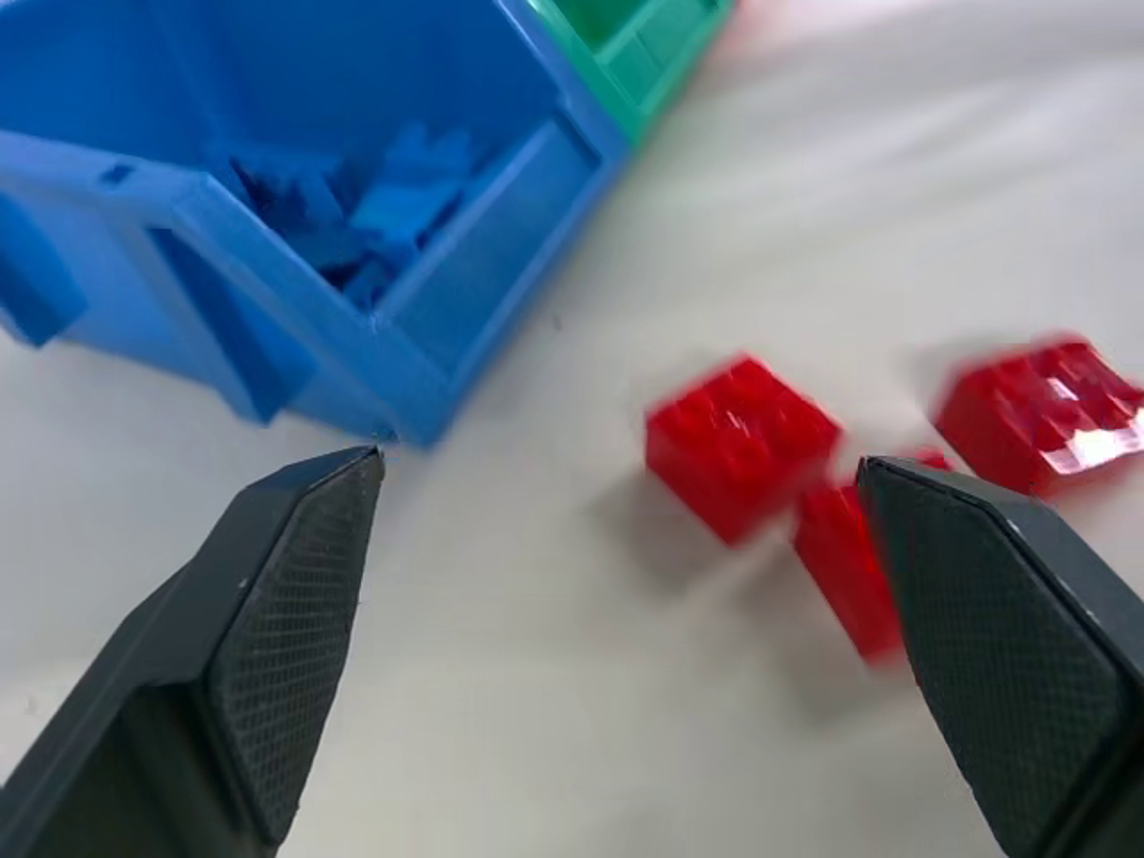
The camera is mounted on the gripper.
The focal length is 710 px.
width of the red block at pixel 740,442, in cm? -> 3.3
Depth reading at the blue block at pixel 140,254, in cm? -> 15.5
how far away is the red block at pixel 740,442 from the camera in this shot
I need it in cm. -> 15.4
